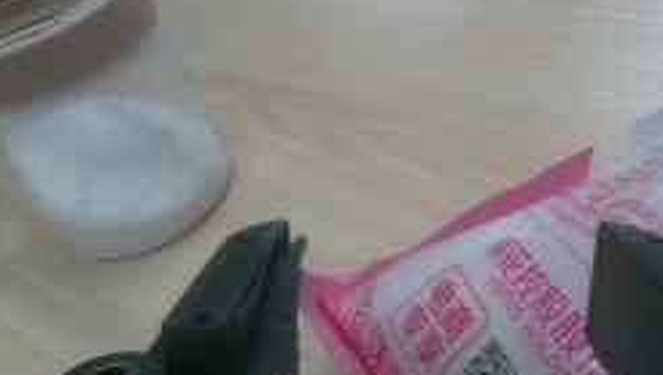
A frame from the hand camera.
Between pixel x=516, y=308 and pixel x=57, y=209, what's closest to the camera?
pixel x=516, y=308
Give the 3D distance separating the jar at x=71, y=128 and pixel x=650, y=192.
17.7 centimetres
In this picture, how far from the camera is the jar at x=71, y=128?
20.2 centimetres
